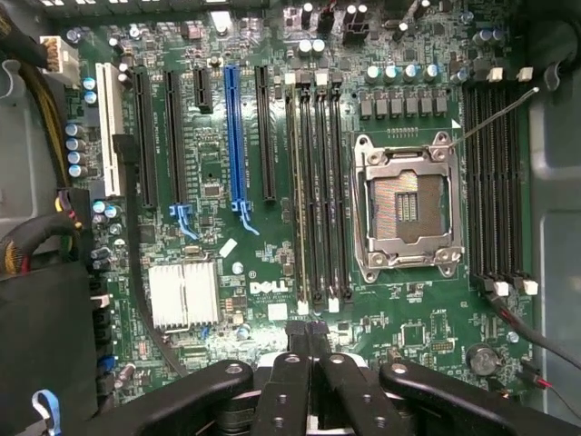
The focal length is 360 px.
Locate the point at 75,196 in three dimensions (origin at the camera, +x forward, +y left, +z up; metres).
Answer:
(0.229, 0.138, 0.017)

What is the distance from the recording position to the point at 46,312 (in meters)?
0.184

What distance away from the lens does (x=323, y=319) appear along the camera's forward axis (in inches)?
10.09

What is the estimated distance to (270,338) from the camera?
0.256 metres

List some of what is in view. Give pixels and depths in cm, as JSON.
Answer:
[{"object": "board", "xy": [398, 308], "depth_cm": 25.8}, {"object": "ribbed silver heatsink", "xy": [183, 295], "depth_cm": 24.5}, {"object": "socket", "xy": [408, 204], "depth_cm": 25.3}]

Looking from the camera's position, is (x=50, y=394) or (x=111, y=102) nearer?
(x=50, y=394)

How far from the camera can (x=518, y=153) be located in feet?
0.829

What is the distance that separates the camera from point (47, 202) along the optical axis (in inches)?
9.12

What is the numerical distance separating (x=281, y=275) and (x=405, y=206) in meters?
0.100

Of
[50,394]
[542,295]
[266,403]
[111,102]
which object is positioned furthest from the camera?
[542,295]

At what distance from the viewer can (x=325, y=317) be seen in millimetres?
256

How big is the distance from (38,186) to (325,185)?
186 millimetres

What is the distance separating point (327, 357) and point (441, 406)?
0.036m

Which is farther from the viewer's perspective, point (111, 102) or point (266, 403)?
point (111, 102)

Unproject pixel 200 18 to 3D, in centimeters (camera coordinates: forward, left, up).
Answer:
(24.6, 6.2, 14.1)

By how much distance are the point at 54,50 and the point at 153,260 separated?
14.6 cm

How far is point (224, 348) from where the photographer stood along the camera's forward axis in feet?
0.839

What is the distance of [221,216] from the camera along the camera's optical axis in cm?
25.2
